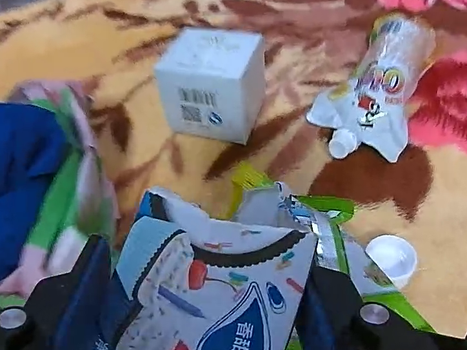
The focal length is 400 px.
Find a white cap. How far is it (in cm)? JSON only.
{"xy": [391, 257], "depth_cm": 19.8}
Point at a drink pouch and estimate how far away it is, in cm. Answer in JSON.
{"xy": [374, 89], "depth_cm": 27.7}
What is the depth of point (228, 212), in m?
0.25
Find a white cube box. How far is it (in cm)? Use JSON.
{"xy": [209, 82], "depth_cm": 26.1}
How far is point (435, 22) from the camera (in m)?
0.40
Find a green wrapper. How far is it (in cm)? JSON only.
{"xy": [327, 219], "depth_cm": 18.3}
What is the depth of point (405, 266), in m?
0.19
